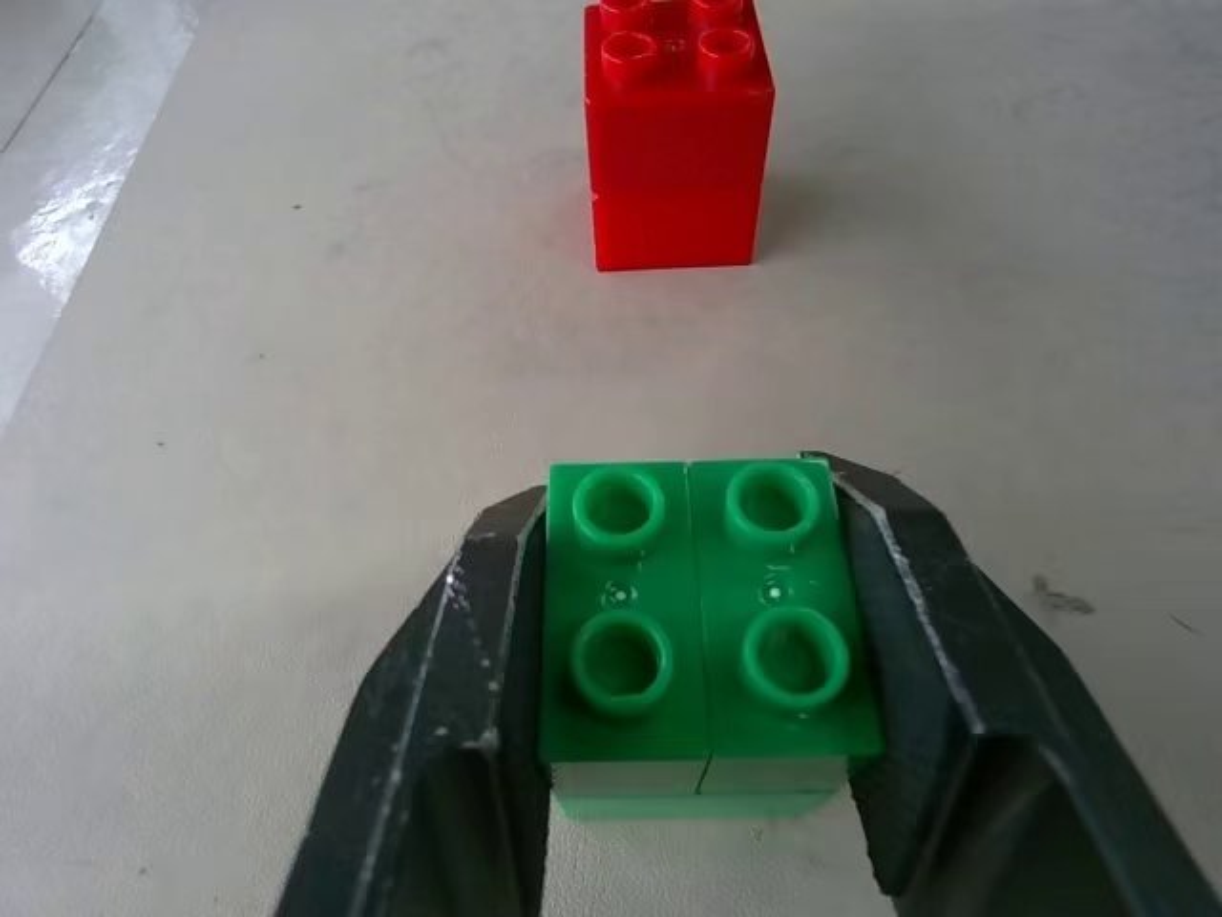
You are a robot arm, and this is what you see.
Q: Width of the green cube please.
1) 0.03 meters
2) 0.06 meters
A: 1
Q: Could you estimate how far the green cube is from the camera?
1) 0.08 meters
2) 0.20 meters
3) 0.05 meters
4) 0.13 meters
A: 1
